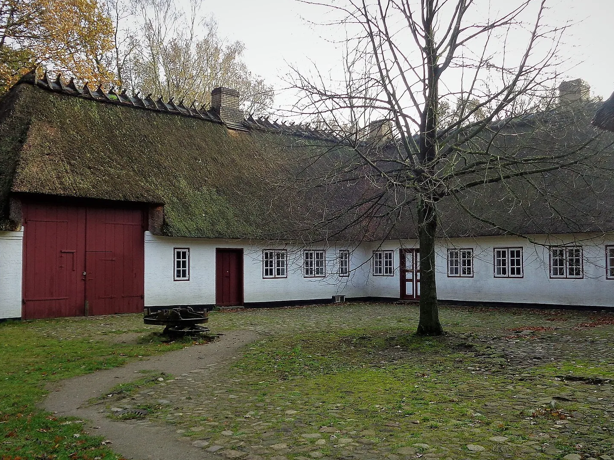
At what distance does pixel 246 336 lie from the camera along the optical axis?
13.1 m

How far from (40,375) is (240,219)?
12204mm

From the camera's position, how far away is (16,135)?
1761 cm

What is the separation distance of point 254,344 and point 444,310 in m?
9.45

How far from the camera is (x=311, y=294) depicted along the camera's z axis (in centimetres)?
2279

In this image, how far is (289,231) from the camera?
20487 millimetres

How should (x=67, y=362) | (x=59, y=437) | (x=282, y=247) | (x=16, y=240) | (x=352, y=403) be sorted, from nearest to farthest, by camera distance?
(x=59, y=437) < (x=352, y=403) < (x=67, y=362) < (x=16, y=240) < (x=282, y=247)

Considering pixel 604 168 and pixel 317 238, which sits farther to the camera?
pixel 317 238

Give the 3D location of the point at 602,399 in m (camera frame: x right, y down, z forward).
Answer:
(3.49, 2.00, 6.63)

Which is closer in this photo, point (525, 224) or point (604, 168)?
point (604, 168)

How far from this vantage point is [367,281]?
80.8 feet

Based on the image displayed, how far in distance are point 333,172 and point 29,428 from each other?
23.1 ft

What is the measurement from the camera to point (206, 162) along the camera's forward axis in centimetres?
2193

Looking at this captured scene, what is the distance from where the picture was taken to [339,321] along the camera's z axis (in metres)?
16.3

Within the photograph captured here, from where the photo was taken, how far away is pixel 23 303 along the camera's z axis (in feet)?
53.3

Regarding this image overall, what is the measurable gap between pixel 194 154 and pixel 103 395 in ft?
49.6

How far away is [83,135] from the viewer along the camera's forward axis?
18912 mm

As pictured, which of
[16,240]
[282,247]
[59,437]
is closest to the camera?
[59,437]

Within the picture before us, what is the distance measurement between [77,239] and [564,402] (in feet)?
48.2

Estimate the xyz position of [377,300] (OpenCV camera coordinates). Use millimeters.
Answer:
(3020, 2972, 24301)

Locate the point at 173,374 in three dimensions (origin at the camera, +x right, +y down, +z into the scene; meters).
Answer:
(-2.06, 2.24, 9.00)

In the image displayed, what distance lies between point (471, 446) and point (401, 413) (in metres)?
1.27

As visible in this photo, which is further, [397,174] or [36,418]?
[397,174]
